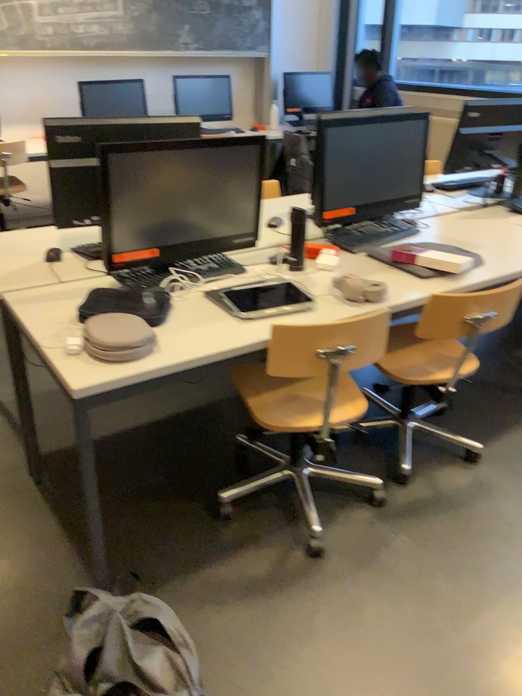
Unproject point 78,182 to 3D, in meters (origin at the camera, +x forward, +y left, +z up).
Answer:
(2.15, 0.65, 0.59)

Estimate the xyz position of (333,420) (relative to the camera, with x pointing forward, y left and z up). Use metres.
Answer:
(2.01, -0.24, -0.24)

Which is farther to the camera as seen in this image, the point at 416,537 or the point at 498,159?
the point at 498,159

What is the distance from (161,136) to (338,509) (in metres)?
1.44

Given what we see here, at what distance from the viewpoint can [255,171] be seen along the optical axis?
2.13 metres

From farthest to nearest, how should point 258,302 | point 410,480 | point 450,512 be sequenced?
point 410,480 → point 450,512 → point 258,302

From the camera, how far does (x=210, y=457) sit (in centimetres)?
236

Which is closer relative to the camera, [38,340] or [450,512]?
[38,340]

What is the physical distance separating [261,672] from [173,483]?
2.65 feet

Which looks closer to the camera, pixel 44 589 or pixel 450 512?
pixel 44 589

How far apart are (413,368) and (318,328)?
2.24ft

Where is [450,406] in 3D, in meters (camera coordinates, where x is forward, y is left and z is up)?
(2.76, -0.86, -0.26)

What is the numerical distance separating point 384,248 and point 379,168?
1.11 feet

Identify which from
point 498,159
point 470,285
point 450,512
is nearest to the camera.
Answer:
point 470,285

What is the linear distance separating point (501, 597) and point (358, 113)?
5.85ft

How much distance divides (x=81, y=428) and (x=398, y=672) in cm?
104

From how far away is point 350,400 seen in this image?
207 cm

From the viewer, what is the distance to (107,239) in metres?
1.90

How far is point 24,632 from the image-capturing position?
65.1 inches

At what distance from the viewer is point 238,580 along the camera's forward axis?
1830mm

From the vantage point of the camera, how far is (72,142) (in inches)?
82.5

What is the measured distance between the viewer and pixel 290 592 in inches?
70.8

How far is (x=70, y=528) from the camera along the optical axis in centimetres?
200
